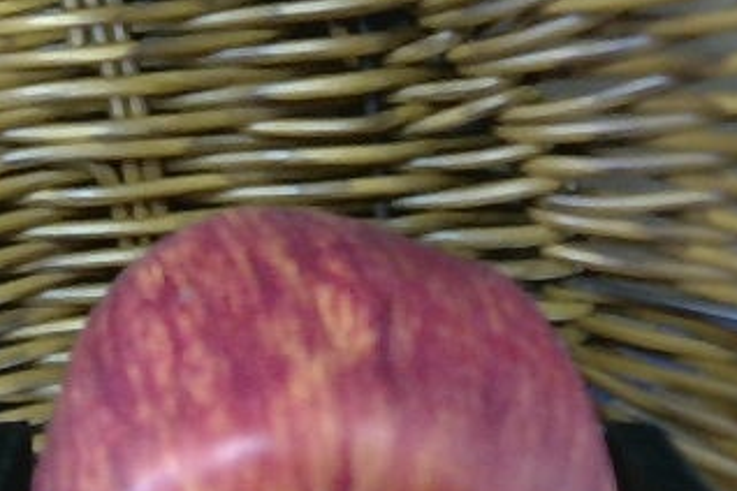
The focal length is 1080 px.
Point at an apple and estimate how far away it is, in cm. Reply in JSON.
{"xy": [327, 455], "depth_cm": 9.8}
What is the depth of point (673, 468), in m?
0.119
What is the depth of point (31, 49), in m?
0.155
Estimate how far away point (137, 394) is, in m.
0.106
